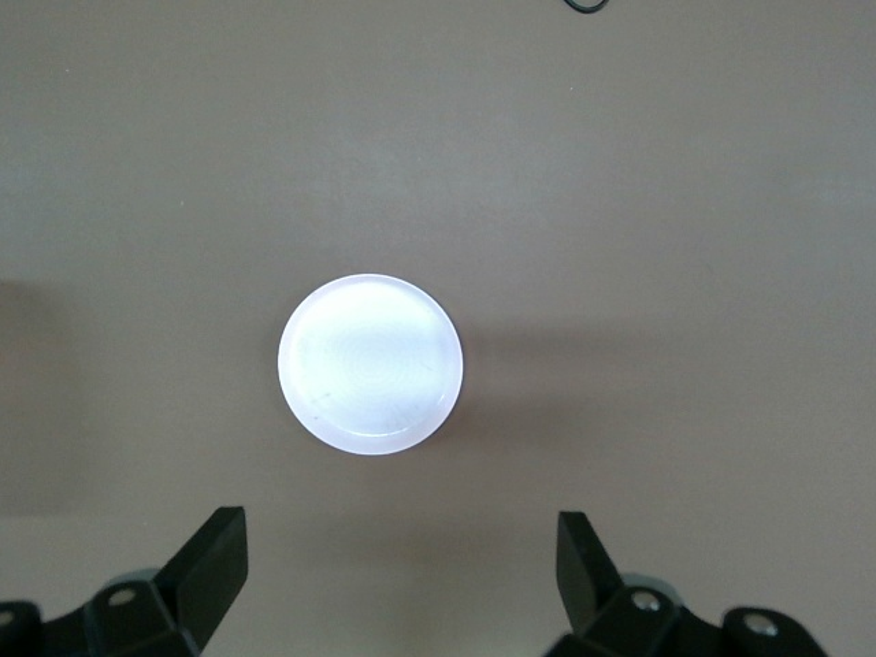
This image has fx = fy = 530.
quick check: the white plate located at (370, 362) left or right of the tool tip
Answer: Left.
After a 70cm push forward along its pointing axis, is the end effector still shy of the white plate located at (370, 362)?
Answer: No.
